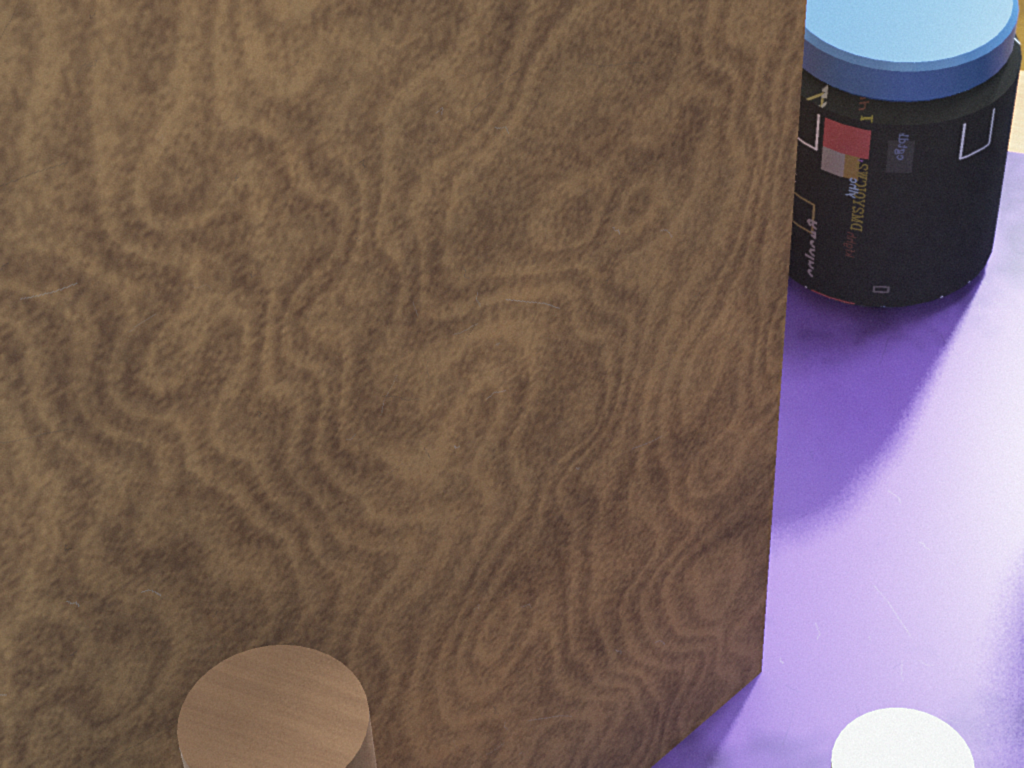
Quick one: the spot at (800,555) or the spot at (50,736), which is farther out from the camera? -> spot at (800,555)
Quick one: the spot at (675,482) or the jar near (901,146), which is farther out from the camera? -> jar near (901,146)
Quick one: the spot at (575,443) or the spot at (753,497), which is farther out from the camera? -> spot at (753,497)
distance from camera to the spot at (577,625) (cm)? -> 54.5
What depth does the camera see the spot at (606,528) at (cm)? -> 53.1
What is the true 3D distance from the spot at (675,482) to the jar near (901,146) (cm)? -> 19.4
